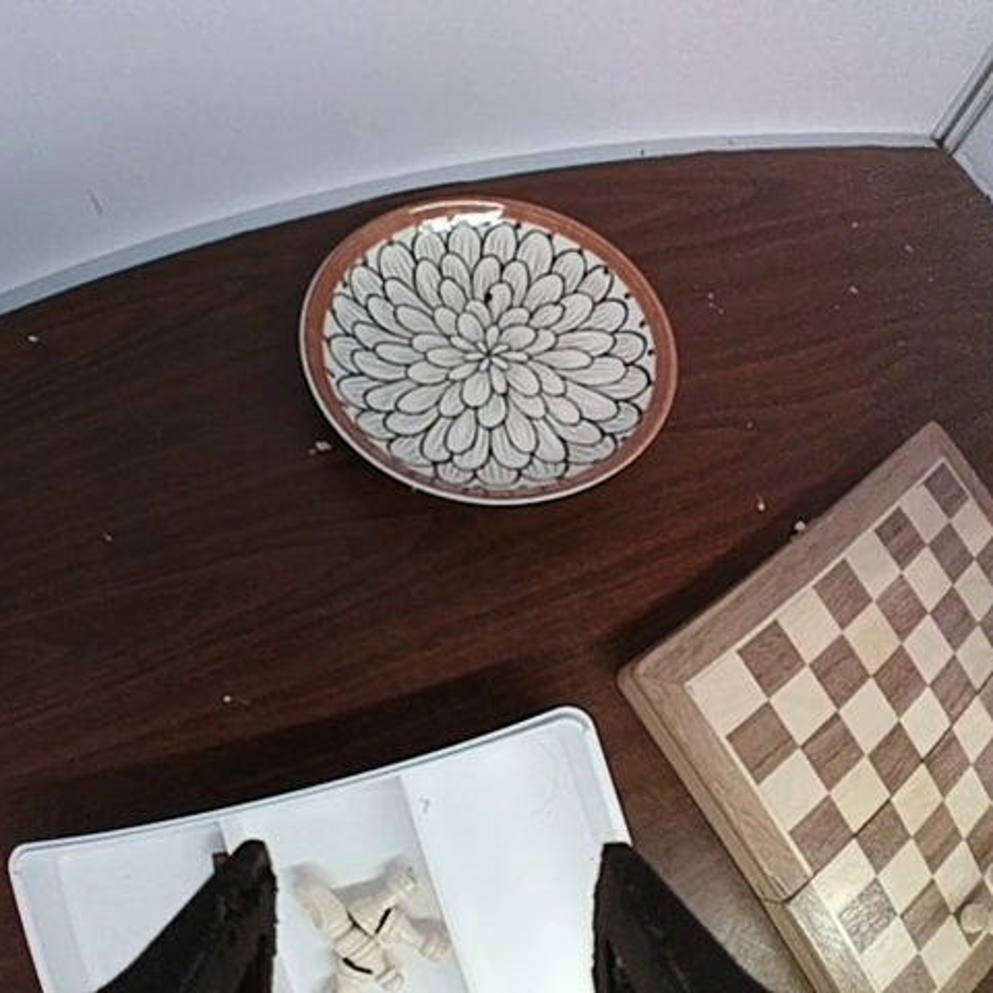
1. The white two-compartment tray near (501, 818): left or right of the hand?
right
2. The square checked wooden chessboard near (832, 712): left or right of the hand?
right
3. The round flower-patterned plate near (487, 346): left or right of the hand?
right
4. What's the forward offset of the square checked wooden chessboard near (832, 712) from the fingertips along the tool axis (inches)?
6.9 in
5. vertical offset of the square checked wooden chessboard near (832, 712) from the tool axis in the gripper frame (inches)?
down: 5.1 in
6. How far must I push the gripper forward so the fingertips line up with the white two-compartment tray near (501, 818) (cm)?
15.5 cm
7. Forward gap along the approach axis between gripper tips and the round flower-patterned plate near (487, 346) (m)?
0.333 m
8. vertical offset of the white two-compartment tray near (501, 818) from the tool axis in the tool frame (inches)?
down: 6.5 in
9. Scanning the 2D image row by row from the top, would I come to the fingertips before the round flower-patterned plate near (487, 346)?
no
